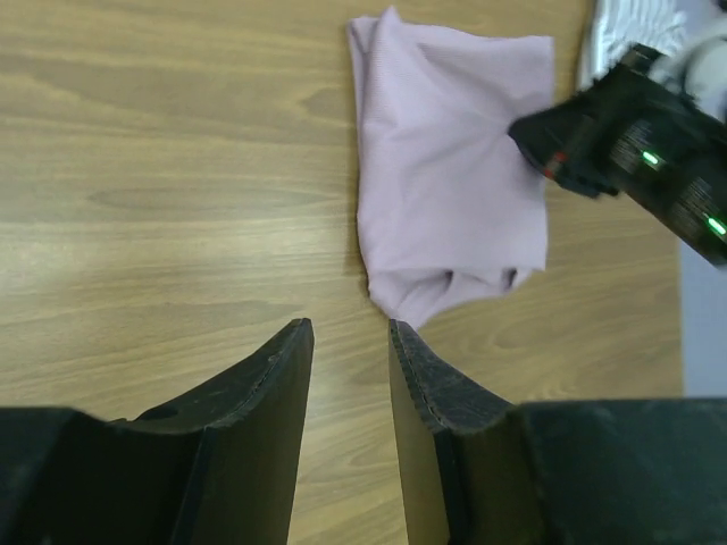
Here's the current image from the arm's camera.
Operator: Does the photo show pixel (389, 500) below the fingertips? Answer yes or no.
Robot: Yes.
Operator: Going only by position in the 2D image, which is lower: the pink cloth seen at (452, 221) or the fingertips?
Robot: The fingertips.
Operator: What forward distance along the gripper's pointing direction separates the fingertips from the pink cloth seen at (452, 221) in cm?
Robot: About 20 centimeters.
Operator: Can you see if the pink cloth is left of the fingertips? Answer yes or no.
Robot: No.
